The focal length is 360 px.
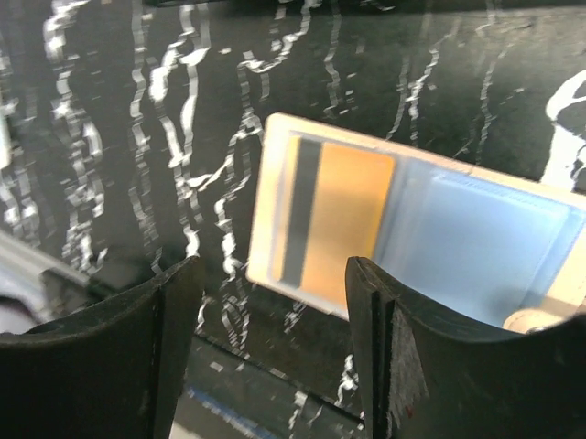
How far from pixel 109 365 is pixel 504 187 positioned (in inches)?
6.03

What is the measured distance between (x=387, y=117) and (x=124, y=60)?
0.584ft

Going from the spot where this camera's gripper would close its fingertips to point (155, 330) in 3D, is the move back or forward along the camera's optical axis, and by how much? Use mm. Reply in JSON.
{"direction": "back", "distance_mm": 55}

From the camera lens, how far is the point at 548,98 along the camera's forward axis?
0.442ft

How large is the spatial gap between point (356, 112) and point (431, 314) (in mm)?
115

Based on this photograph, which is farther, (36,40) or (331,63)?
(36,40)

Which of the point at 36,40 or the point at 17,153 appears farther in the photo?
the point at 17,153

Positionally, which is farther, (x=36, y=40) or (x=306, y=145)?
(x=36, y=40)

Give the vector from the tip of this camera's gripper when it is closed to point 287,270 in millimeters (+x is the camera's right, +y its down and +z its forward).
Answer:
(4, 11, 63)

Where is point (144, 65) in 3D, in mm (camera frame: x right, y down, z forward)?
(-95, -100, 226)

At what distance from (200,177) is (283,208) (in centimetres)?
6.7

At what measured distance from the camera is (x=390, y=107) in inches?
6.43

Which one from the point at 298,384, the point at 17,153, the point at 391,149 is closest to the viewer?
the point at 391,149

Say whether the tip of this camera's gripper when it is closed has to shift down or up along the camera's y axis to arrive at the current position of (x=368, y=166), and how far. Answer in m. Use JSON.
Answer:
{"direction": "up", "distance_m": 0.043}

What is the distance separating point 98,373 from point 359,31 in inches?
6.32

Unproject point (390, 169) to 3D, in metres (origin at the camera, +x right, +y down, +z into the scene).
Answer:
(0.045, -0.025, 0.167)

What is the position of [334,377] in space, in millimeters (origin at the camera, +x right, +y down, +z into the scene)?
(27, 100, 233)

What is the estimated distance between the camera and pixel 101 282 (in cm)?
33.8

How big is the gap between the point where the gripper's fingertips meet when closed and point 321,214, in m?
0.051

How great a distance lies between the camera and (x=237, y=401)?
11.73 inches

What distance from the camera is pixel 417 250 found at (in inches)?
6.80

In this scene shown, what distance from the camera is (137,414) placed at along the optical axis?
0.275 feet

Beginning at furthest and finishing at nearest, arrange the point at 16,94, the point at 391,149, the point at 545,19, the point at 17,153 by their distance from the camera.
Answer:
the point at 17,153
the point at 16,94
the point at 391,149
the point at 545,19

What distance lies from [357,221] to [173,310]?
10.4cm

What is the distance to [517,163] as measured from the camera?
14.6cm

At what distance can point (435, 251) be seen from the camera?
0.169 m

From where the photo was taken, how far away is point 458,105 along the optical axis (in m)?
0.150
